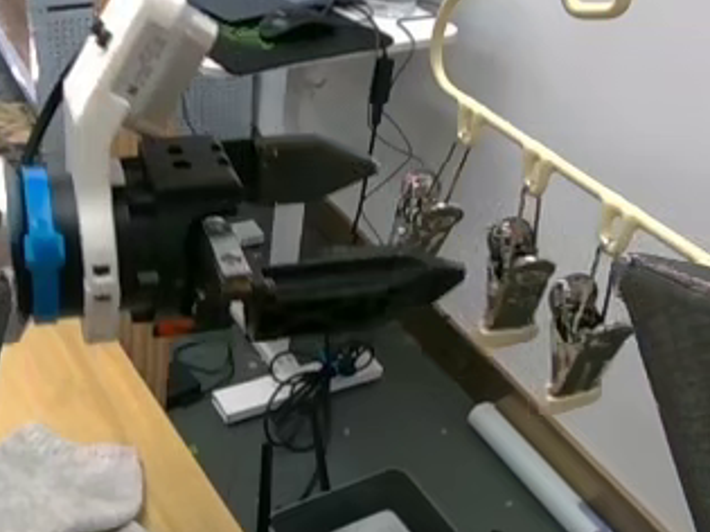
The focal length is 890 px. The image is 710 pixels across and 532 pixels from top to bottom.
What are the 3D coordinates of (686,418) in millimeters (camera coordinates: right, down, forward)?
(34, 16, 99)

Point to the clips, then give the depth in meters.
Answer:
(515,276), 0.314 meters

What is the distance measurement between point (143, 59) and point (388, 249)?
0.102m

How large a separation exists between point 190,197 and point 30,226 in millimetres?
51

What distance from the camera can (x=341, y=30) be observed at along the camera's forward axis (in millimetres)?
1220

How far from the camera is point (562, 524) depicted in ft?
4.419

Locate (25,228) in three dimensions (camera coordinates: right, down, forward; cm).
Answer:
(-10.1, -1.1, 26.2)

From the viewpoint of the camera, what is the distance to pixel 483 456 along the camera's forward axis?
4.756 feet

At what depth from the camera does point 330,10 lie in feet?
4.231

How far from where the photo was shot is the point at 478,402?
1.539 metres

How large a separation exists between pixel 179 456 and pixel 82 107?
28.8 cm

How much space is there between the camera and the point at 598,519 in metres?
1.331

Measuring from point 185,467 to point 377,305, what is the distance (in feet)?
0.800

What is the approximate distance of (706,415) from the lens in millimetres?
95

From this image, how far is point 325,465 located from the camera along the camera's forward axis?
4.123ft
